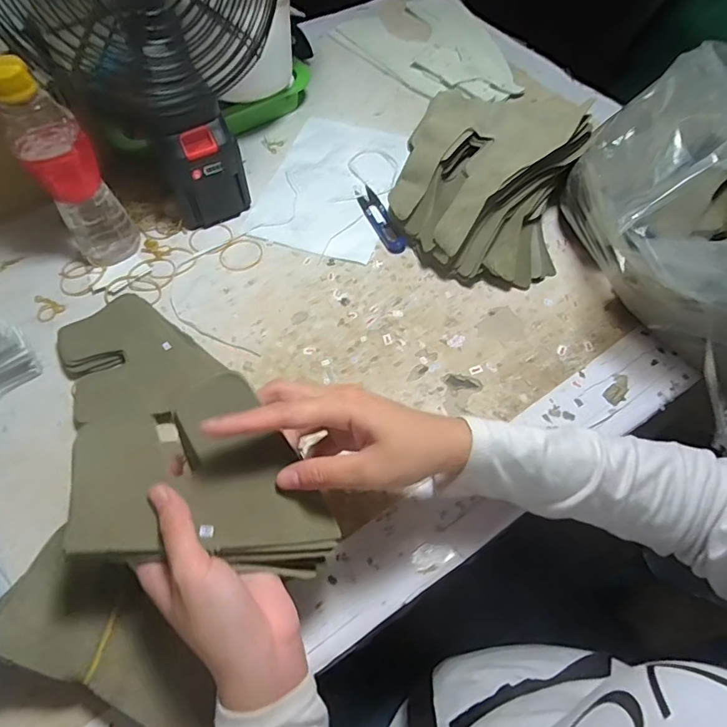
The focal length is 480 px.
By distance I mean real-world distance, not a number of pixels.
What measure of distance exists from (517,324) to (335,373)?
0.18 metres

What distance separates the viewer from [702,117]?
35.6 centimetres

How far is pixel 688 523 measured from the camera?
0.32 metres

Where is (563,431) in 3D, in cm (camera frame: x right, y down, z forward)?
(13.4, 4.5, 32.4)

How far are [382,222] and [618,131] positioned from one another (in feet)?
0.77

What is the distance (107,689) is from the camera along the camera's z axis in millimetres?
296

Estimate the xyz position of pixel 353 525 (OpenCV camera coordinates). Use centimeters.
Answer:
(-0.8, 12.3, 36.7)

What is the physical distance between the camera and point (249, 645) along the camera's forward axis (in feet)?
0.81

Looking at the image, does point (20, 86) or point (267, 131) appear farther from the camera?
point (267, 131)

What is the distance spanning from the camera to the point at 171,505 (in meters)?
0.27

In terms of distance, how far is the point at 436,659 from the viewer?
51.1 cm

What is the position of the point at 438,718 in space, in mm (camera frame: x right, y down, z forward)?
(57, 273, 372)

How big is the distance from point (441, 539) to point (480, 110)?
1.306 feet

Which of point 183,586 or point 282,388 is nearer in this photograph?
point 183,586

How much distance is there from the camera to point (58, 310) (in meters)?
0.48

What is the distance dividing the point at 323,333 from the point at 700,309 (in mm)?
302

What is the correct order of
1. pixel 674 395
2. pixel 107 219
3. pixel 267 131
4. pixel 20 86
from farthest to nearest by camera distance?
pixel 267 131, pixel 107 219, pixel 674 395, pixel 20 86

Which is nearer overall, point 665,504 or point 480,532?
point 665,504

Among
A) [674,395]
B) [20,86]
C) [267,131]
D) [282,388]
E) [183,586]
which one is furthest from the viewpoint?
[267,131]

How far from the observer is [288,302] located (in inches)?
18.79

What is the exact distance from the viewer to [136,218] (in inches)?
21.06

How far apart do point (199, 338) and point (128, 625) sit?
0.24 m

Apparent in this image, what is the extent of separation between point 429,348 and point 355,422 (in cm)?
19.0
